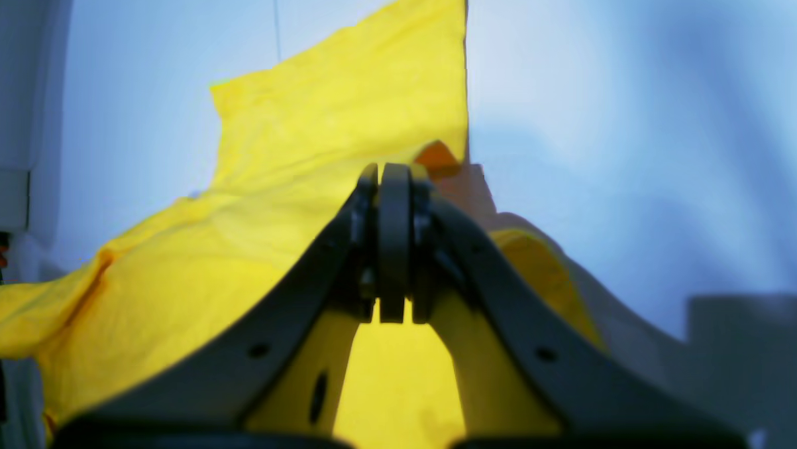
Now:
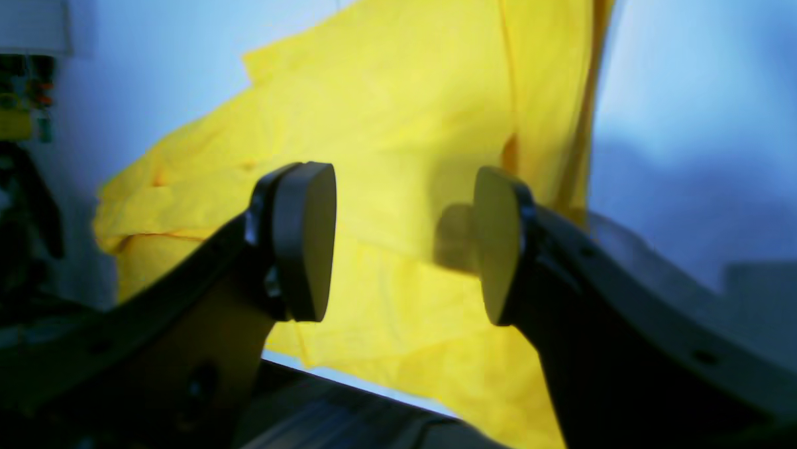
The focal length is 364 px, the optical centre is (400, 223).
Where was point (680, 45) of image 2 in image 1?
out of view
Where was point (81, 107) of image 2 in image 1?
hidden
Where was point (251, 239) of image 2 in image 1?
on the gripper
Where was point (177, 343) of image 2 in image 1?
on the gripper
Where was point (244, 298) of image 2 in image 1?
on the gripper
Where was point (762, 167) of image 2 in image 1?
out of view
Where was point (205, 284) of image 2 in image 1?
on the gripper
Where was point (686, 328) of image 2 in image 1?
on the gripper
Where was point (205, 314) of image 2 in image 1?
on the gripper
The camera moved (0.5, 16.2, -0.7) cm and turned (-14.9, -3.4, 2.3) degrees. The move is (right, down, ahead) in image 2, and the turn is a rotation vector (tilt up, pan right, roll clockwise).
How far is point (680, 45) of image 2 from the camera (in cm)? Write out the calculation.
Match in image 1: out of view, so can't triangulate
Estimated depth ≈ 14.0 cm
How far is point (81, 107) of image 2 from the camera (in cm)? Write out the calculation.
Match in image 1: hidden, so can't triangulate
Estimated depth ≈ 61.2 cm
